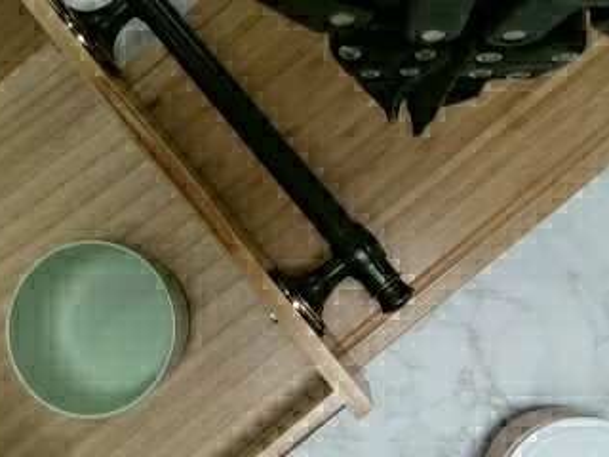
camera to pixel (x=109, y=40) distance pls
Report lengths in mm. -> Around 402mm.
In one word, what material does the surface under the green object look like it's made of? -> wood
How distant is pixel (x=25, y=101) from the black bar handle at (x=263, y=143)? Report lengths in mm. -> Around 206mm.
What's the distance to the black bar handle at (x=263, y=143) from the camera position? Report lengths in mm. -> Around 373mm.
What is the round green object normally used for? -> holding food
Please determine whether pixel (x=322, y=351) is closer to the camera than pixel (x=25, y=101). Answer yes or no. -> Yes.
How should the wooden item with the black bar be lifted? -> by its handles, keeping it level
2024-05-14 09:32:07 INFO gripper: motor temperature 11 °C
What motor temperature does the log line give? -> 11 °C
